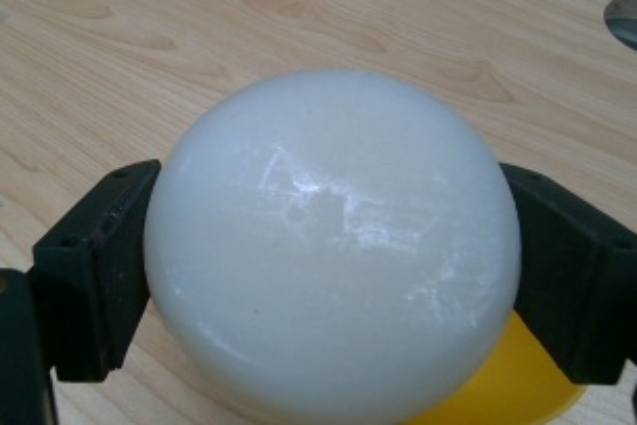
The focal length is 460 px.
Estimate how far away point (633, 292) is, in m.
0.068
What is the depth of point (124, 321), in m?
0.077
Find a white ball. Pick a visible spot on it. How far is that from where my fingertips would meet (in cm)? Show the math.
Where the fingertips would meet: pixel (317, 208), depth ≈ 11.2 cm
White ball: pixel (334, 235), depth ≈ 7.3 cm
Forward = object depth - fingertip depth = 7.3 - 11.2 = -3.9 cm
Right of the fingertips ≈ -0.1 cm
Down from the fingertips ≈ 0.1 cm
Straight-line distance = √(forward² + right² + down²) = √((-3.9)² + (-0.1)² + 0.1²) = 3.9 cm
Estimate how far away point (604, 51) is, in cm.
23.4
